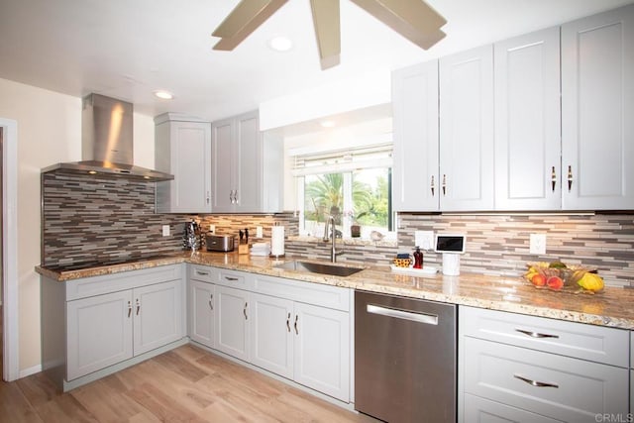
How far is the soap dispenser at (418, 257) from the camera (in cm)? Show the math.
Opposite edges: (418, 246), (418, 268)
Physical size ~ 16.5 cm
Size in pixels = 268 - 246 = 22 px
Focal length ~ 290 px
Depth = focal length * physical size / size in pixels = 290 * 16.5 / 22 = 217.5 cm
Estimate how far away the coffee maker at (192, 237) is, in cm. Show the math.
Opposite edges: (193, 219), (193, 250)
Physical size ~ 38.2 cm
Size in pixels = 250 - 219 = 31 px
Depth = focal length * physical size / size in pixels = 290 * 38.2 / 31 = 357.4 cm
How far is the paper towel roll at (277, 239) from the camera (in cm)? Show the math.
Opposite edges: (277, 225), (277, 257)
Physical size ~ 31.3 cm
Size in pixels = 257 - 225 = 32 px
Depth = focal length * physical size / size in pixels = 290 * 31.3 / 32 = 283.7 cm
